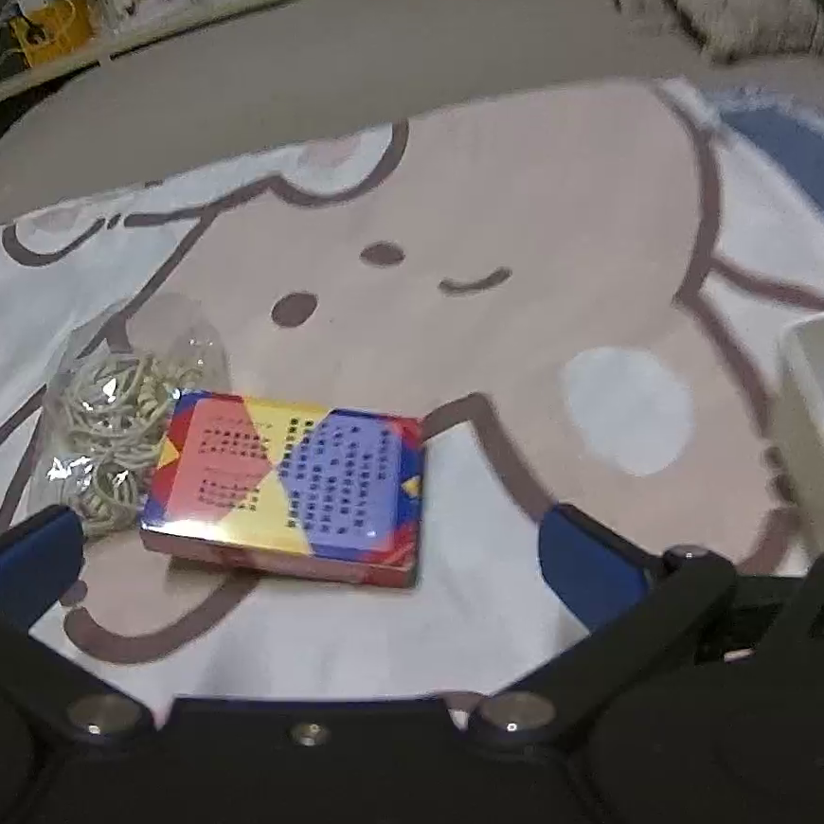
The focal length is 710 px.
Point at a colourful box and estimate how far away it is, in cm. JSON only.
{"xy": [256, 484], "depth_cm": 22.6}
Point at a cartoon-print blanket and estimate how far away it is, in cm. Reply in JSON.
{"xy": [572, 275], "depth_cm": 29.7}
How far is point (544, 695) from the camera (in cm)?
5.7
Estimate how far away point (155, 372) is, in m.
0.289
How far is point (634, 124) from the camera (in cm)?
35.6
